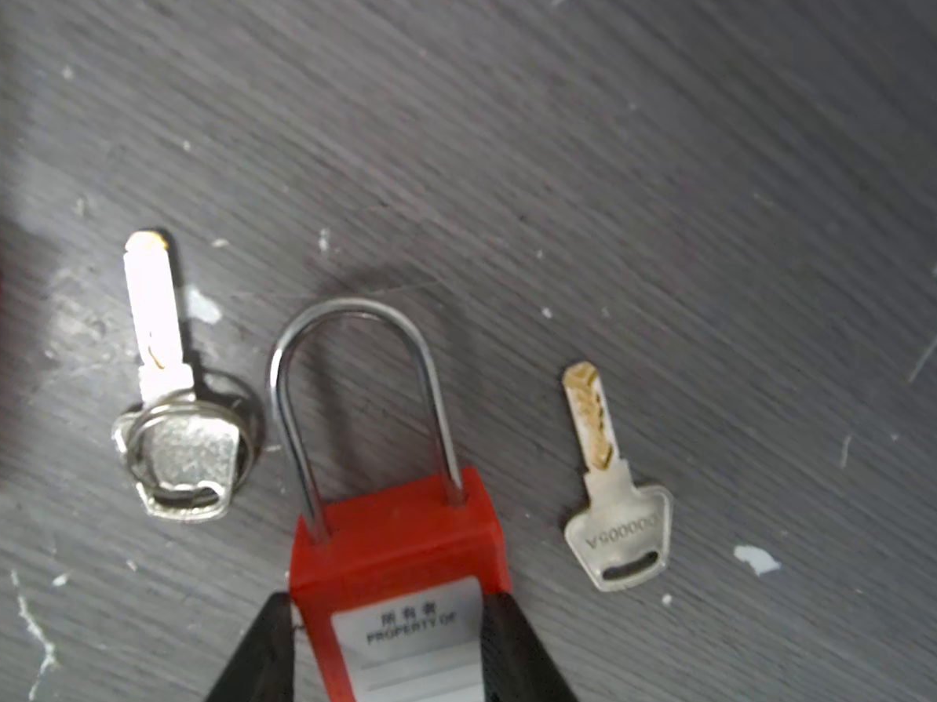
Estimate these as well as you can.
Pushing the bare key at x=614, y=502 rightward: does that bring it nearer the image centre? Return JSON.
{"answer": "no"}
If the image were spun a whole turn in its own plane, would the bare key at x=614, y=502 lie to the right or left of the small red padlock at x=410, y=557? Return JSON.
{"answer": "right"}
